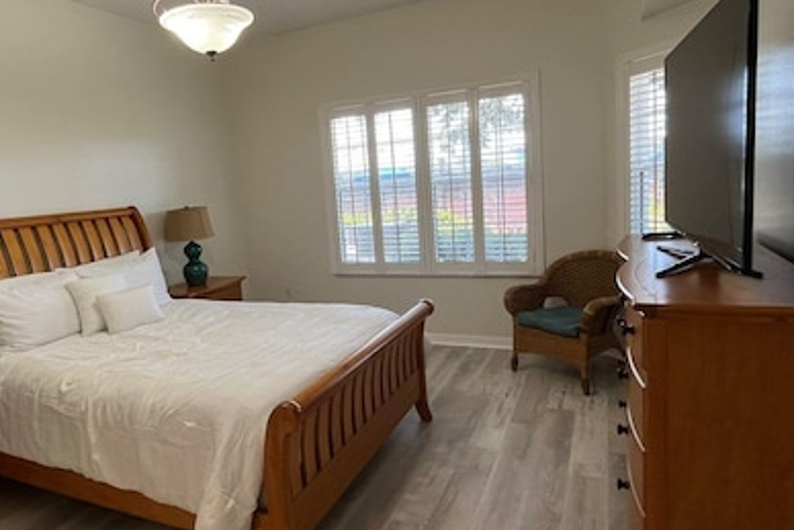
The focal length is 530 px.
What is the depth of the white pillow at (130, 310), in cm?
307.6
